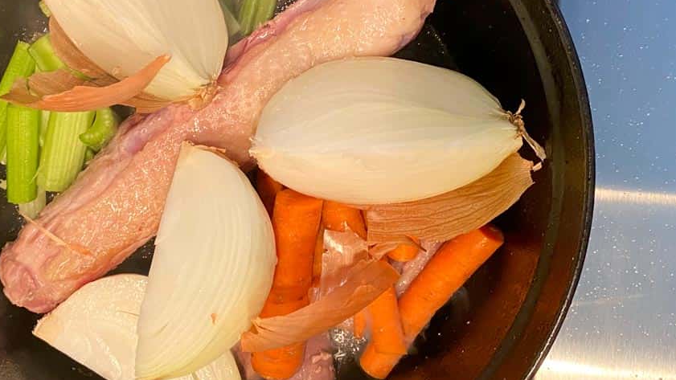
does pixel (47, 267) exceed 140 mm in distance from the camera Yep
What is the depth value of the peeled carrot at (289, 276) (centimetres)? 31.8 cm
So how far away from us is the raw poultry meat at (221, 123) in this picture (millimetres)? 322 mm
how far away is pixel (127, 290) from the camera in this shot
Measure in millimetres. 335 mm
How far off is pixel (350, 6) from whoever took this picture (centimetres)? 31.6 cm
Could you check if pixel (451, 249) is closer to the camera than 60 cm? Yep
